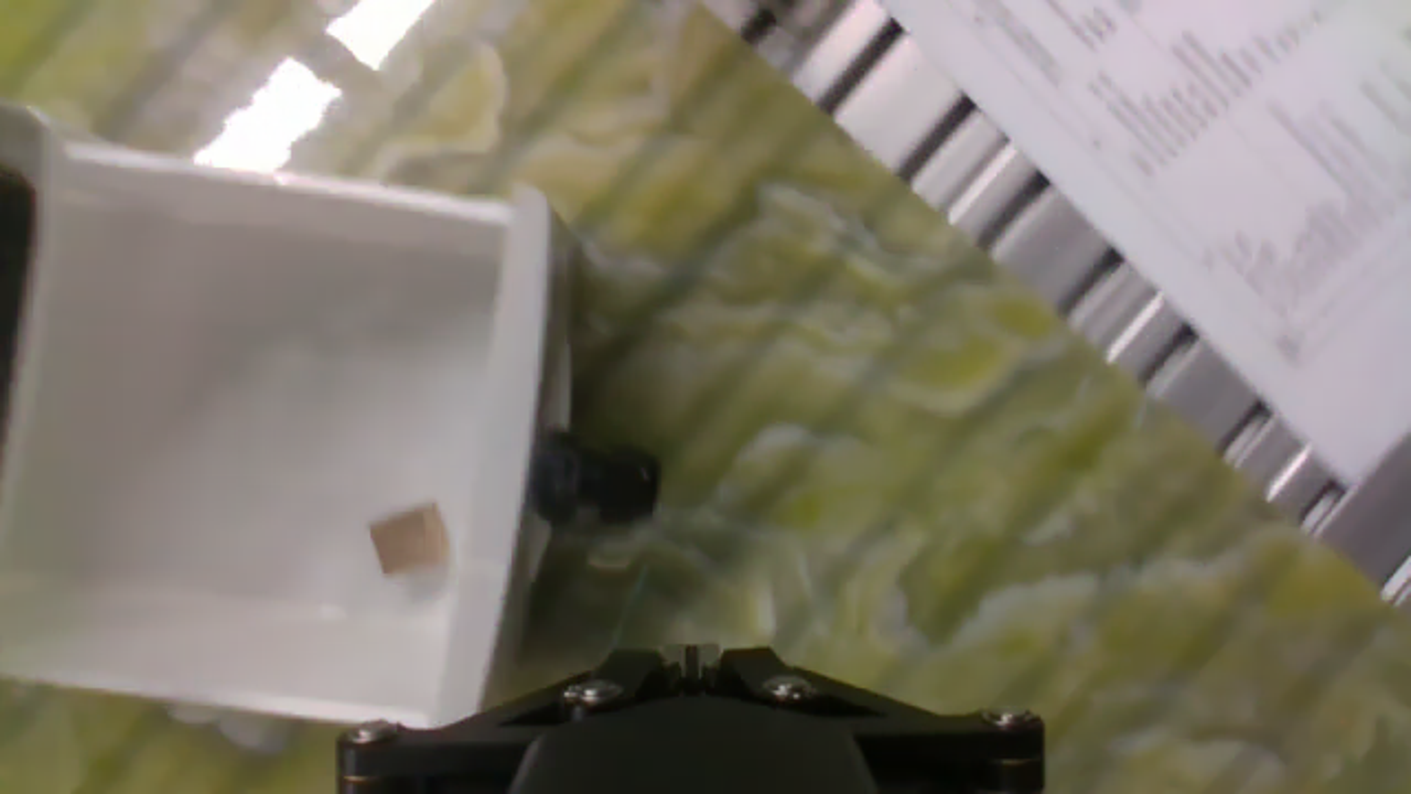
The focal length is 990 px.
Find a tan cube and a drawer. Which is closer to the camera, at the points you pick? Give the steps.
Tan cube: pixel (406, 541), depth ≈ 37.1 cm
Drawer: pixel (133, 640), depth ≈ 32.9 cm
Comparison: 32.9 < 37.1
Closer to the camera: drawer
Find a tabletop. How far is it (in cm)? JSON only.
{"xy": [927, 508], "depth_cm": 37.3}
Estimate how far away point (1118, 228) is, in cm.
37.4
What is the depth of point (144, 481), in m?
0.371
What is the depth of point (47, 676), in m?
0.292
